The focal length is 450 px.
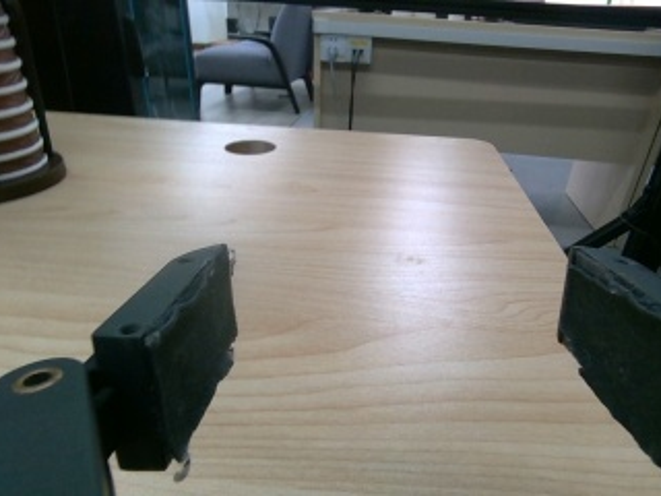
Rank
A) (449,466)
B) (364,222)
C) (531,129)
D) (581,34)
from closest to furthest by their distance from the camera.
(449,466) < (364,222) < (581,34) < (531,129)

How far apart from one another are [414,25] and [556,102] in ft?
1.836

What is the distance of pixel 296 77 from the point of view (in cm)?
348.4

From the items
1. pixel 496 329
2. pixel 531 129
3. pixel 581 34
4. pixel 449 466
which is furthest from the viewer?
pixel 531 129

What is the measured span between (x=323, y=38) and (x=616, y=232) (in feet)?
3.692

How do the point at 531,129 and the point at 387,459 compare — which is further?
the point at 531,129

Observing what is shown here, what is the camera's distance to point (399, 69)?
1529 mm

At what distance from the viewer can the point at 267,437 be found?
0.513 feet

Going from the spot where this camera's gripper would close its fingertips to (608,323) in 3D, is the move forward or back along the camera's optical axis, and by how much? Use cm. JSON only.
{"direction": "back", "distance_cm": 3.4}

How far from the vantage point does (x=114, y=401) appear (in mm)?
68

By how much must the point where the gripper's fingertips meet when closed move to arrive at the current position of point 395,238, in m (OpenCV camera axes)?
(0.026, -0.012, 0.176)

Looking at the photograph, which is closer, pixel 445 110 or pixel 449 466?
pixel 449 466

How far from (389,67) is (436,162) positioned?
123.4 centimetres

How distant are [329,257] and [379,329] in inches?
2.75

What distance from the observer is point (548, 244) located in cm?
28.4

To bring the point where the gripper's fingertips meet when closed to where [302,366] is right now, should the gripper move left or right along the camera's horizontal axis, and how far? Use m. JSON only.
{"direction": "left", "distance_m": 0.028}

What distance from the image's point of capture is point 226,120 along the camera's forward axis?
3194 mm

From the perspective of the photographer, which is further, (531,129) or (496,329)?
(531,129)

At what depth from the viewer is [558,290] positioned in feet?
0.781

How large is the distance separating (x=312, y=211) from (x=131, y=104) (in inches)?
58.45

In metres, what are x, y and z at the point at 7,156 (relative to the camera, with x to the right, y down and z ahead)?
(-0.221, -0.063, 0.322)

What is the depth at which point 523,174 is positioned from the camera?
7.835 feet

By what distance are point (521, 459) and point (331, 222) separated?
0.194 meters

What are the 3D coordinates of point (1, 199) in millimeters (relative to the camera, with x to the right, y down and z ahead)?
(-224, -33, 320)

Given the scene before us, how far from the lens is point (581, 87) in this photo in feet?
4.803

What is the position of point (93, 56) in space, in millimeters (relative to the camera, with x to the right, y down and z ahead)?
(-728, -591, 1430)

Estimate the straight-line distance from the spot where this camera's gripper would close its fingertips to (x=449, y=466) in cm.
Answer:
7.8
